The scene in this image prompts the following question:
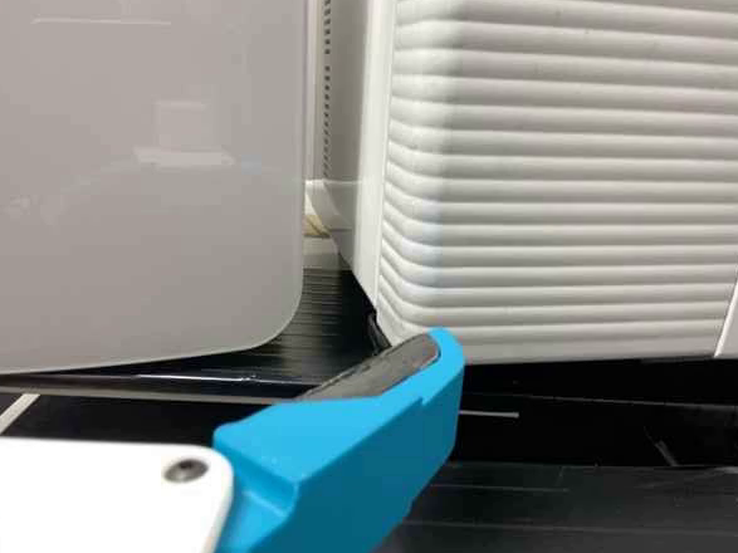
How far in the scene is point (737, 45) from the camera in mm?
191

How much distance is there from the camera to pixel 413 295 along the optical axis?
224mm

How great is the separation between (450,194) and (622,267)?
0.241 ft

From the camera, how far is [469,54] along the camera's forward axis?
0.19 m

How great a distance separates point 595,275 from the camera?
220mm

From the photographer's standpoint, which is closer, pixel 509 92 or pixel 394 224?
pixel 509 92

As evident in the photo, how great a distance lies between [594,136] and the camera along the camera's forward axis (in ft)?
0.66

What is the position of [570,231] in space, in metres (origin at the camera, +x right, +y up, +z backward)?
(0.075, 0.017, -0.213)

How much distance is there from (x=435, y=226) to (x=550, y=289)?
52mm

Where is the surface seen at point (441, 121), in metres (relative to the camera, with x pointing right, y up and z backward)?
(0.025, 0.054, -0.197)

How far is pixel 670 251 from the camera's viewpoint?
0.22 meters

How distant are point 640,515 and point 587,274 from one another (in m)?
0.14

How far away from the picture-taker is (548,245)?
0.710ft

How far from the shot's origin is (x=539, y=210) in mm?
209

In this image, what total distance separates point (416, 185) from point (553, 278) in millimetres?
65

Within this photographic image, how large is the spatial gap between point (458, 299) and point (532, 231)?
0.125 feet

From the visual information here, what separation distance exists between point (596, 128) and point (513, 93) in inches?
1.29

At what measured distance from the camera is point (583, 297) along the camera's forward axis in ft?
0.73

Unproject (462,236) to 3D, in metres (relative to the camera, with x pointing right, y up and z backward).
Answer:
(0.035, 0.015, -0.213)

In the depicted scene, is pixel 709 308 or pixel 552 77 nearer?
pixel 552 77
